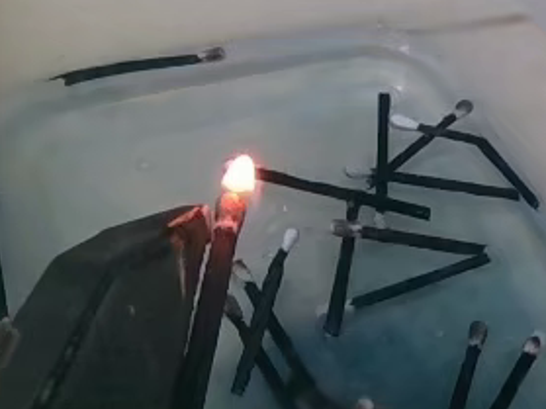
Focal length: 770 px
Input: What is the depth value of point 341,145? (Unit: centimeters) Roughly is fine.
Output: 21
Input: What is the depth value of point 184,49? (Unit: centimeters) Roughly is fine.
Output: 22
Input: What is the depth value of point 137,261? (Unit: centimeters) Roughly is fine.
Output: 8
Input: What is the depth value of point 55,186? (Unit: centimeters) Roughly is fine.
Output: 20
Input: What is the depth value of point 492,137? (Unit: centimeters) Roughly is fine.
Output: 21
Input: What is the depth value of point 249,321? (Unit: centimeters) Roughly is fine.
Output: 18
